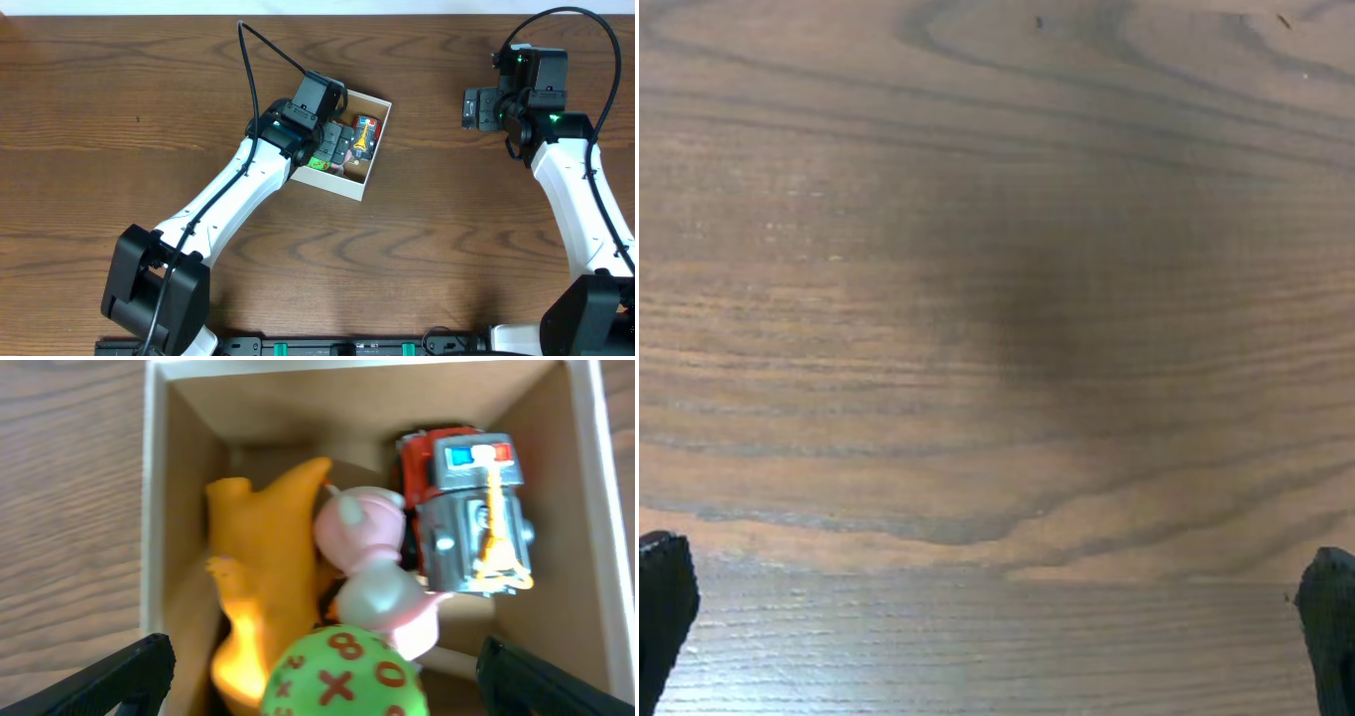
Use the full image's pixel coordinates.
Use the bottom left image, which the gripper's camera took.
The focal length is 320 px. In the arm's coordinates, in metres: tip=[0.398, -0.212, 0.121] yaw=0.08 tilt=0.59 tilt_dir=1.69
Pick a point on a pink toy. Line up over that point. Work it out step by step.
Pink toy: pixel (367, 548)
Spot straight below the gripper: (321, 620)
Offset right in the image ~ 0.024 m
Offset up in the image ~ 0.038 m
Image right, in the arm's axes = (cos(yaw), sin(yaw)) = (cos(0.08), sin(0.08)) = (0.997, 0.080)
Image up, in the arm's axes = (-sin(yaw), cos(yaw)) = (-0.080, 0.997)
Move = offset right * image right + offset up * image up = 0.024 * (0.997, 0.080) + 0.038 * (-0.080, 0.997) = (0.021, 0.040) m
Goal = tip + move = (0.398, -0.212) + (0.021, 0.040) = (0.419, -0.172) m
Distance to move = sqrt(0.021**2 + 0.040**2) = 0.045 m
Lined up to begin with (within 0.02 m)? 0.045 >= 0.02, so no
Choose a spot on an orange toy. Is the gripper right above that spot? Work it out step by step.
Orange toy: pixel (264, 558)
Spot straight below the gripper: (321, 620)
Offset right in the image ~ -0.030 m
Offset up in the image ~ 0.033 m
Image right, in the arm's axes = (cos(yaw), sin(yaw)) = (cos(0.08), sin(0.08)) = (0.997, 0.080)
Image up, in the arm's axes = (-sin(yaw), cos(yaw)) = (-0.080, 0.997)
Move = offset right * image right + offset up * image up = -0.030 * (0.997, 0.080) + 0.033 * (-0.080, 0.997) = (-0.033, 0.031) m
Goal = tip + move = (0.398, -0.212) + (-0.033, 0.031) = (0.365, -0.181) m
Distance to move = sqrt((-0.033)**2 + 0.031**2) = 0.045 m
Lined up (within 0.02 m)? 0.045 >= 0.02, so no
